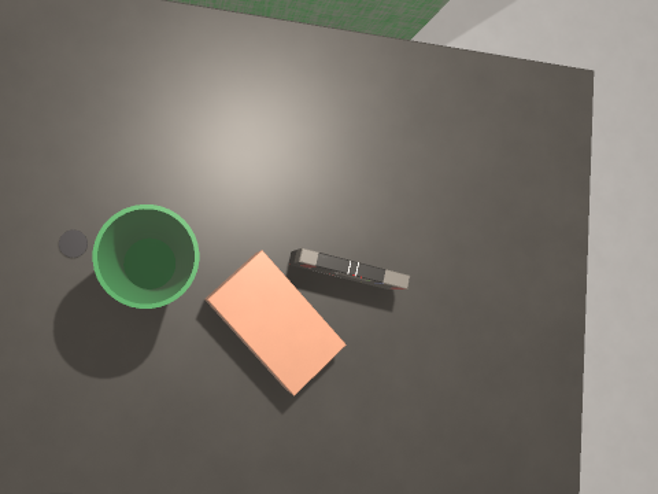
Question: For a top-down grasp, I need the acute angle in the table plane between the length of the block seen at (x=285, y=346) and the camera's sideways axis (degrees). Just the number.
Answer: 47

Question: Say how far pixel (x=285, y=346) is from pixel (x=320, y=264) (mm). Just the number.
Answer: 70

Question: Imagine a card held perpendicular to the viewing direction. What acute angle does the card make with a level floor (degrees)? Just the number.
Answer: 16

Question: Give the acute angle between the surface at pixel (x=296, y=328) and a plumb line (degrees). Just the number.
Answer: 90

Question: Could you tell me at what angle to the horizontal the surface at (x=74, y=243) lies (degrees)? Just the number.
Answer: 0

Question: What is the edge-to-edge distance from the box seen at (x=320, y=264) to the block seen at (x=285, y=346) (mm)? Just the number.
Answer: 14

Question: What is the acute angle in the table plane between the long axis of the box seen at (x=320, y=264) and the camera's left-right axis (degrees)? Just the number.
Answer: 13

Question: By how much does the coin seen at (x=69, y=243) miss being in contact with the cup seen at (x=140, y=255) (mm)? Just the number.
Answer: 27

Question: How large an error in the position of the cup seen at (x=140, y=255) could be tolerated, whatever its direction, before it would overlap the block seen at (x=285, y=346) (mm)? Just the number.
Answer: 26

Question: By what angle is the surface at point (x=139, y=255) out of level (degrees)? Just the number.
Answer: 0

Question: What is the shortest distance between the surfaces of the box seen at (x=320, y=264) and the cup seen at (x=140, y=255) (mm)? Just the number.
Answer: 87

